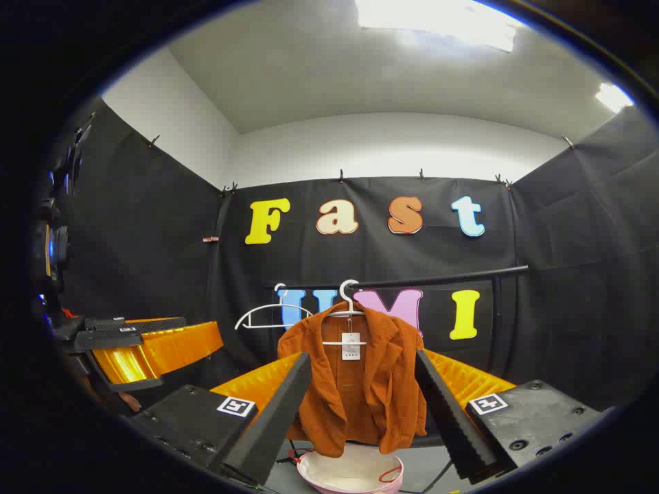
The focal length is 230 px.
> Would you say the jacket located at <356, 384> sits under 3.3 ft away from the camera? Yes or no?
Yes
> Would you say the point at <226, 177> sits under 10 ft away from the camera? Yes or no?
Yes
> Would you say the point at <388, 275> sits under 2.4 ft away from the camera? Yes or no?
No
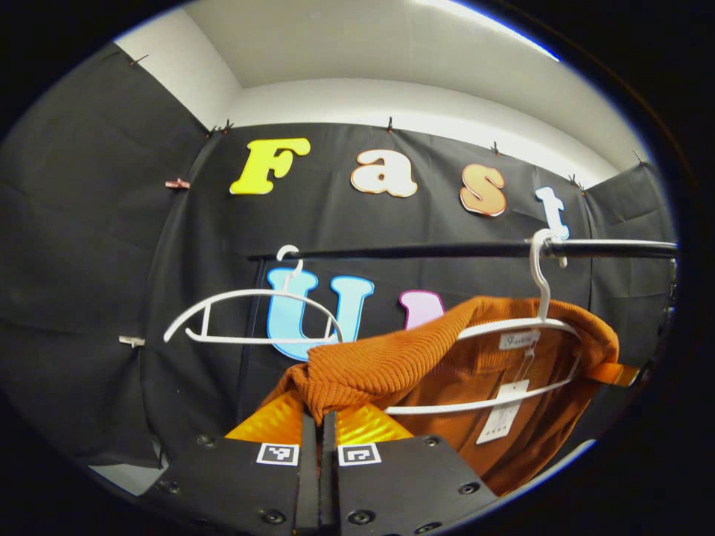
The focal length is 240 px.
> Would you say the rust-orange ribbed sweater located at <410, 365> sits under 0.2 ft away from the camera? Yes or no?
No
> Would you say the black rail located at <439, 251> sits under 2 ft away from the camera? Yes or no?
Yes
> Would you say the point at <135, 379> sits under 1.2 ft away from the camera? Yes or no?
No
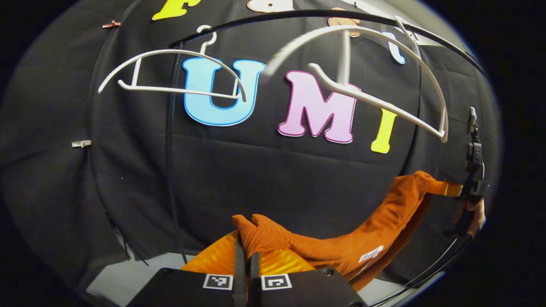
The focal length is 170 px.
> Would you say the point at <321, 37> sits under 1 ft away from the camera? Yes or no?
No
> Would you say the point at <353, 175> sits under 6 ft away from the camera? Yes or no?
Yes
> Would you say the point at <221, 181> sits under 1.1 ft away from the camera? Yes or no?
No
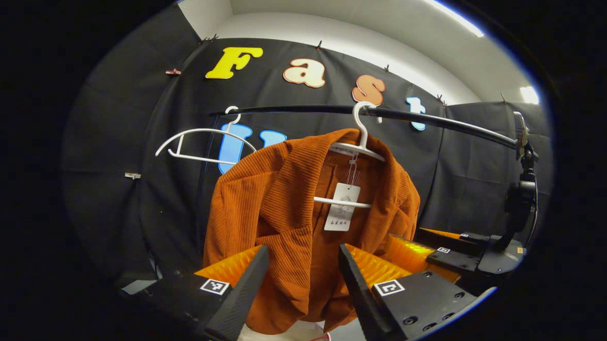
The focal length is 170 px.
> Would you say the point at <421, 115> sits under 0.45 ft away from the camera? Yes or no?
No
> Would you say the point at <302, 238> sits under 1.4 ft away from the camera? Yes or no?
Yes
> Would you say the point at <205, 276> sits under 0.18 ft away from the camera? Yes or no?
No
